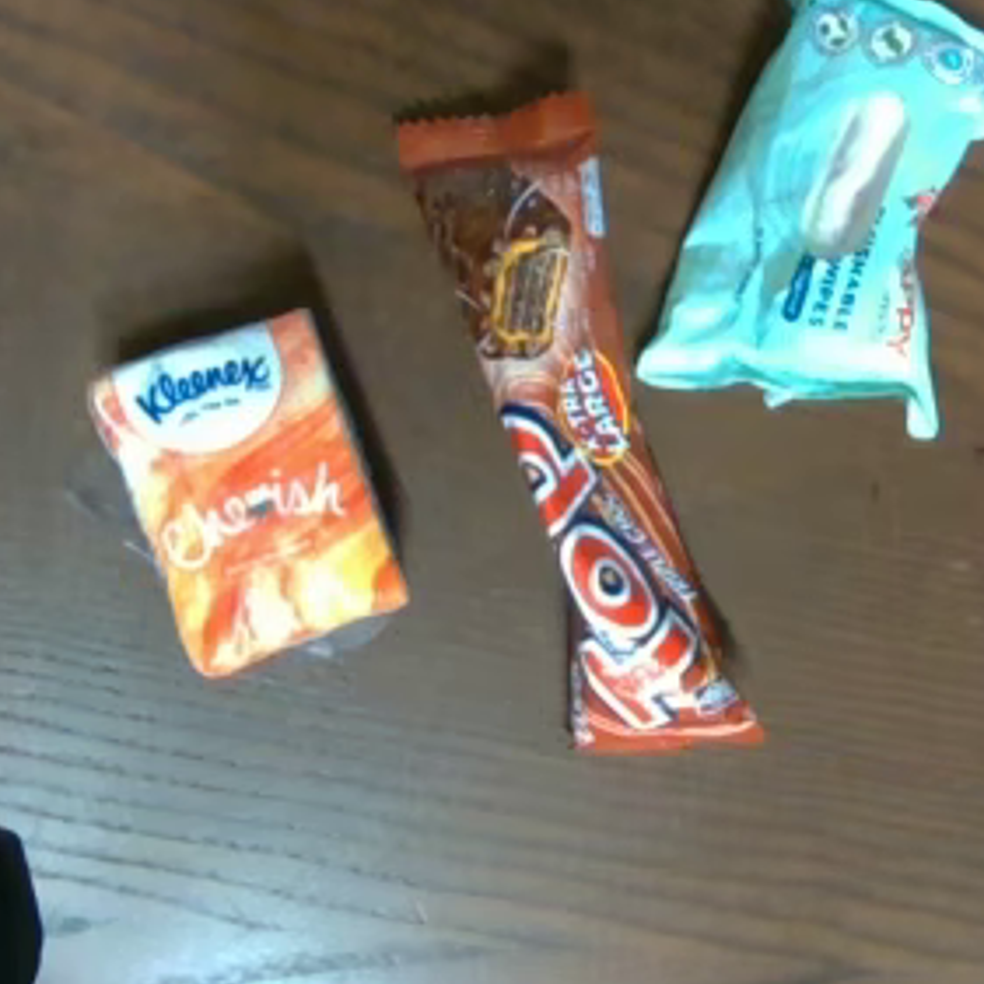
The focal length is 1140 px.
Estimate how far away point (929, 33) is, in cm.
28.7
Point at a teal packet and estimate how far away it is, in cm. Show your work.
Position in the image: (891, 85)
Endpoints: (796, 400), (931, 2)
Size in the image = √((931 - 796)² + (400 - 2)²) = 420 px
True size ≈ 10.9 cm
Distance = focal length · true size / size in the image = 1140 · 10.9 / 420 = 29.6 cm
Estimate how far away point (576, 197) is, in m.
0.276
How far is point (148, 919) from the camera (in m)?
0.290
